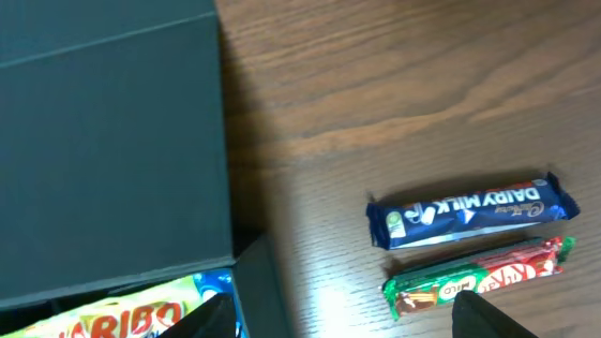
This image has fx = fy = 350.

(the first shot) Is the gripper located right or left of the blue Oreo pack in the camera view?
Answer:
Left
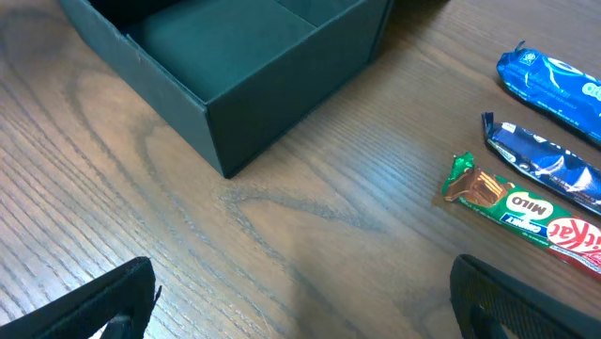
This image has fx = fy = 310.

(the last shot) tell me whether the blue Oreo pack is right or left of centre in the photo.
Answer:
Right
